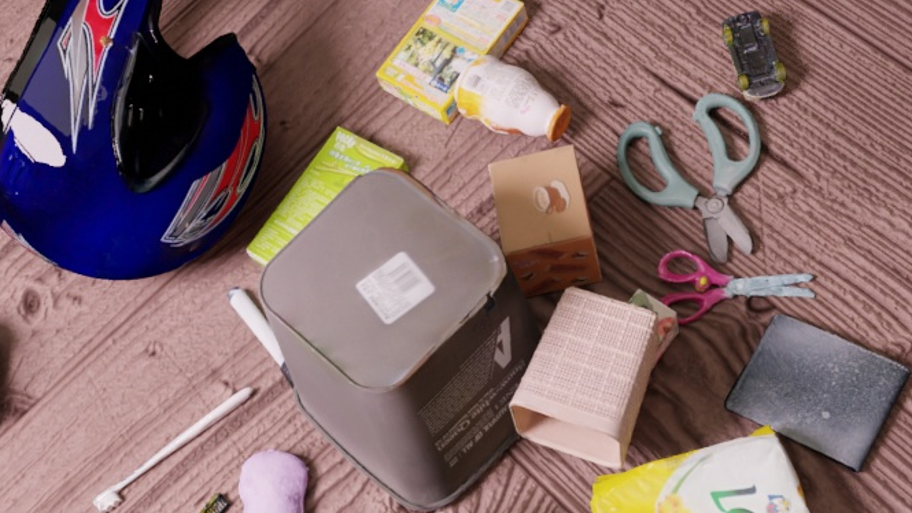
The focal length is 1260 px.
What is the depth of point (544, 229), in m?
1.070
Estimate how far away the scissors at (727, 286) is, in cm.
108.3
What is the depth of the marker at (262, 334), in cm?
117.9
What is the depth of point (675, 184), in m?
1.122
